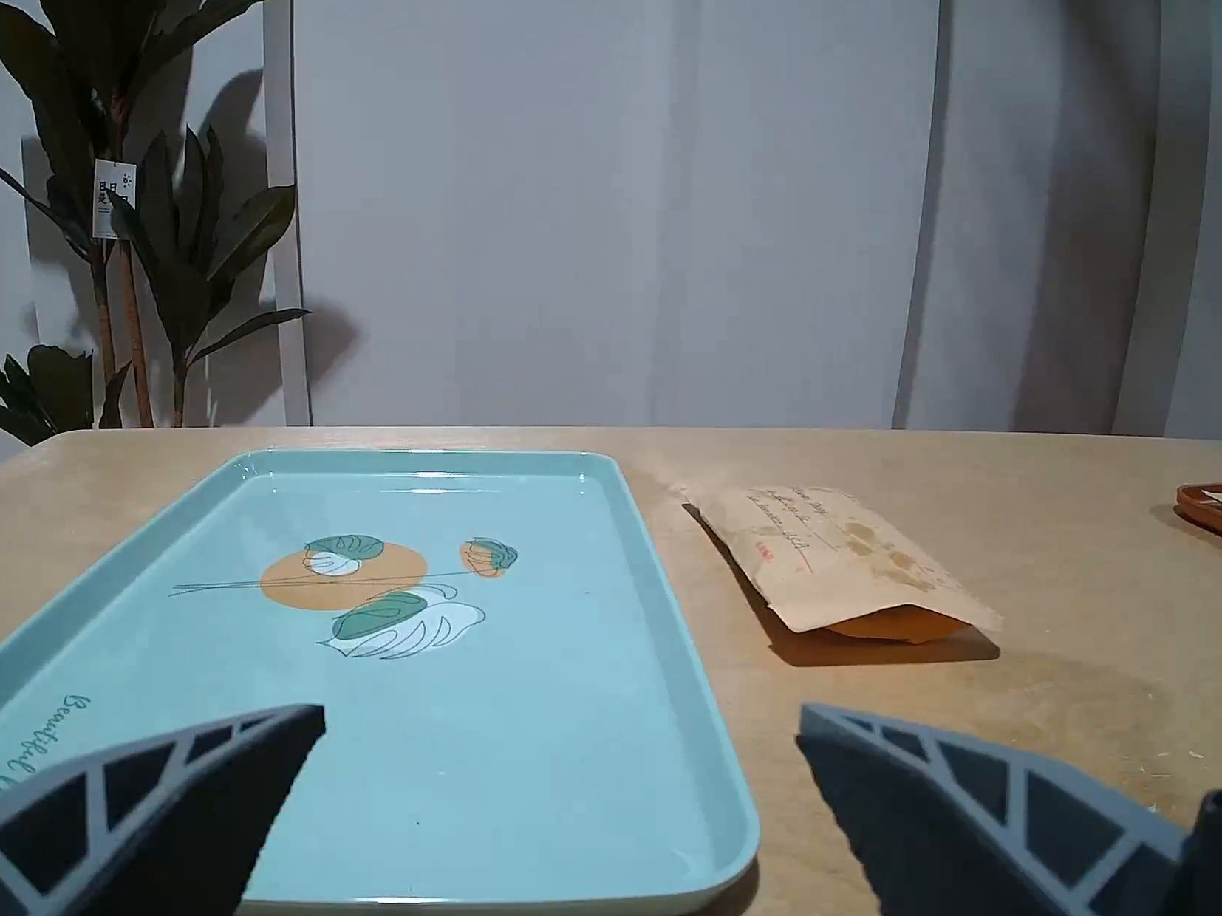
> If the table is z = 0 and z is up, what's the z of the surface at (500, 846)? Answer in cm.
Around 0.0 cm
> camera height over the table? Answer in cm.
Around 14.4 cm
